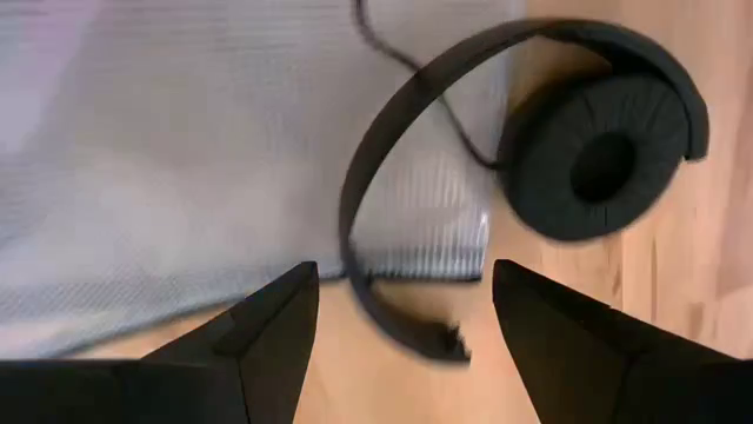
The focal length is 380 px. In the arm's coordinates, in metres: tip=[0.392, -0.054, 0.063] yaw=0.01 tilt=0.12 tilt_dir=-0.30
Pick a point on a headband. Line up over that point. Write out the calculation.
Headband: pixel (377, 153)
Where the gripper would land: (380, 197)
Error right in the image ≈ -0.003 m
Error up in the image ≈ 0.022 m
Image right, in the arm's axes = (cos(yaw), sin(yaw)) = (cos(0.01), sin(0.01)) = (1.000, 0.010)
Image up, in the arm's axes = (-sin(yaw), cos(yaw)) = (-0.010, 1.000)
Move = error right × image right + error up × image up = -0.003 × (1.000, 0.010) + 0.022 × (-0.010, 1.000) = (-0.003, 0.022) m
Target = tip + move = (0.392, -0.054) + (-0.003, 0.022) = (0.389, -0.032) m
Length of the move = √((-0.003)² + 0.022²) = 0.022 m
Lined up before the move (within 0.02 m)? 0.022 ≥ 0.02, so no
